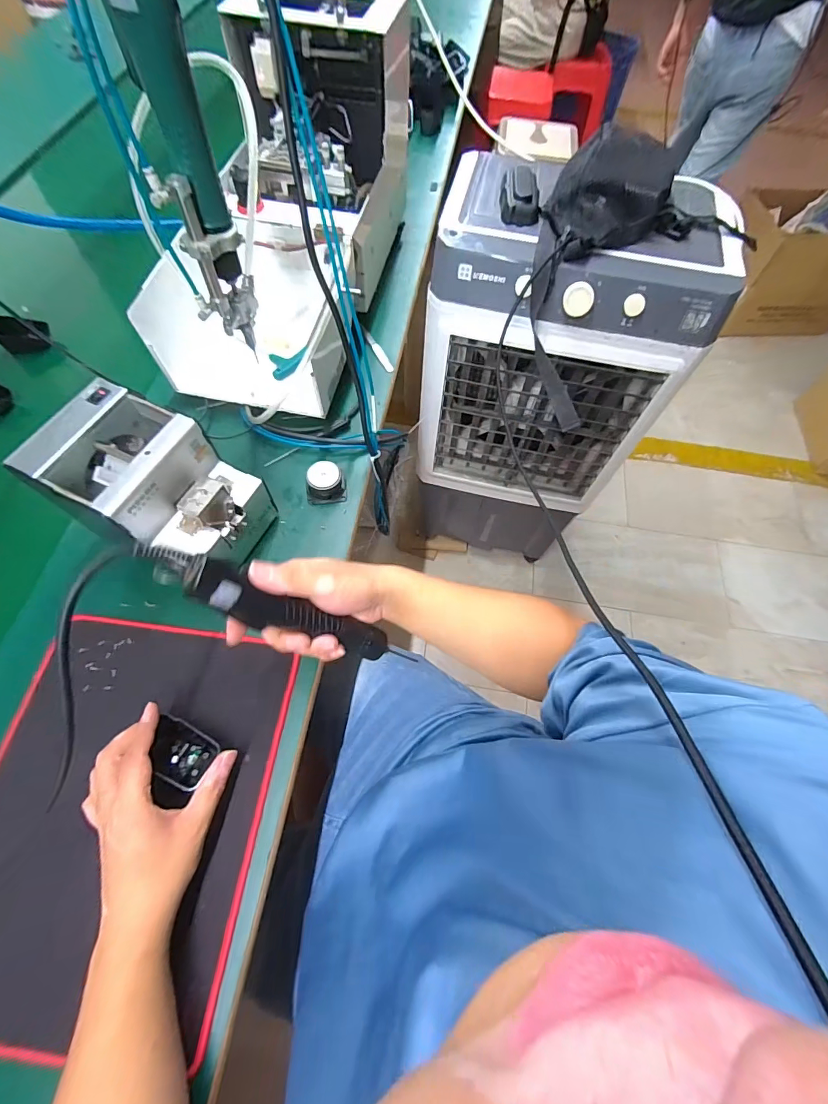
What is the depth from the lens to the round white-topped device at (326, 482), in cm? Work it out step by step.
Opposite edges: (326, 460), (326, 503)
Actual size parallel to the image plane ≈ 5.8 cm
Size in pixels = 503 - 460 = 43 px
Focal length ≈ 420 px
Depth = focal length * actual size / size in pixels = 420 * 5.8 / 43 = 56.7 cm
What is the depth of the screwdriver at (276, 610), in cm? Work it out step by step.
Opposite edges: (133, 547), (382, 657)
Actual size parallel to the image plane ≈ 24.1 cm
Size in pixels = sqrt((382 - 133)^2 + (657 - 547)^2) = 272 px
Depth = focal length * actual size / size in pixels = 420 * 24.1 / 272 = 37.2 cm
